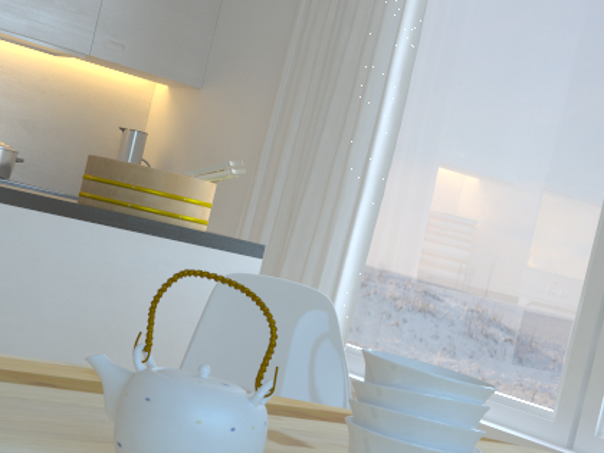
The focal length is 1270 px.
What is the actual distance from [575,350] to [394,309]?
0.84 metres

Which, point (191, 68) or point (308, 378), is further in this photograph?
point (191, 68)

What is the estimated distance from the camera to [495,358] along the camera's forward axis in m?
4.33

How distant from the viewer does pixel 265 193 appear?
203 inches

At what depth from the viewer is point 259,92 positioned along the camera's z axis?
5424mm

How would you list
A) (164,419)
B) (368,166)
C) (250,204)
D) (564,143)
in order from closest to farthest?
(164,419) < (564,143) < (368,166) < (250,204)

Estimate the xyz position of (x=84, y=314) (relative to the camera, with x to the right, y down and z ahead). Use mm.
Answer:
(-556, 224, 3216)

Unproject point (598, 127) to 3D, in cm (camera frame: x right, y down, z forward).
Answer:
(95, -32, 419)

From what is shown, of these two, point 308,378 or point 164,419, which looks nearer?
point 164,419

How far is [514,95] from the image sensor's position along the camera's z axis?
4.48 m

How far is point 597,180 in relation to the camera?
13.6ft

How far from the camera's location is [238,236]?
17.2 feet

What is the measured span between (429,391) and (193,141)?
447 cm

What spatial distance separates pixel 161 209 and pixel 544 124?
1.53 metres

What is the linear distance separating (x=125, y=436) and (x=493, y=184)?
3414 mm

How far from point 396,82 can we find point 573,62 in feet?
2.25

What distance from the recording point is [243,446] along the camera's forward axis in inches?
46.2

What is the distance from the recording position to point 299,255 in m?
4.85

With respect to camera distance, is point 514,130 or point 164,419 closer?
point 164,419

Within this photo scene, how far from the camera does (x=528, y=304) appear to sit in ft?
14.0

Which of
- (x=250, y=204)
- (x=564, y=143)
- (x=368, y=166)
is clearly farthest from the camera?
(x=250, y=204)

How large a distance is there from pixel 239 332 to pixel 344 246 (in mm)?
2165

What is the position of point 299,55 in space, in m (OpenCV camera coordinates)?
(-0.01, -0.69, 5.16)
